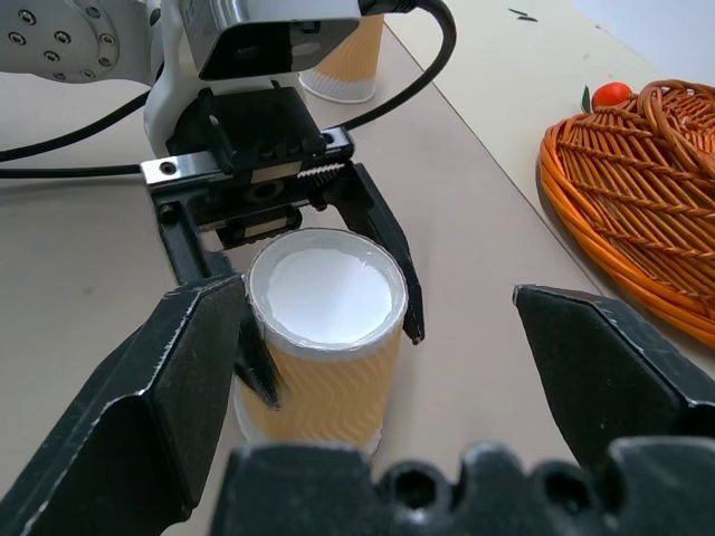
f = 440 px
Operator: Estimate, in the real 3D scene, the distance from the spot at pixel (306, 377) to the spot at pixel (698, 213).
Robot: 26.5 cm
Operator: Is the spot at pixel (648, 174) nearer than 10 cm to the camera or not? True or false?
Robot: False
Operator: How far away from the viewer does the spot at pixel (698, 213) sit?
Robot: 26.5 cm
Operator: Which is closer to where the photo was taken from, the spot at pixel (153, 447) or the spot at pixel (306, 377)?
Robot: The spot at pixel (153, 447)
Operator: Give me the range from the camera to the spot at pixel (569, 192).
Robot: 31.5 cm
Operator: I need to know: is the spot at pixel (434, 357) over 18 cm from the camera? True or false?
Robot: True
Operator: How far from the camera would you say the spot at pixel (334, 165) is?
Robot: 19.2 cm
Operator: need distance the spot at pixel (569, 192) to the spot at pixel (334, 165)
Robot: 20.5 cm
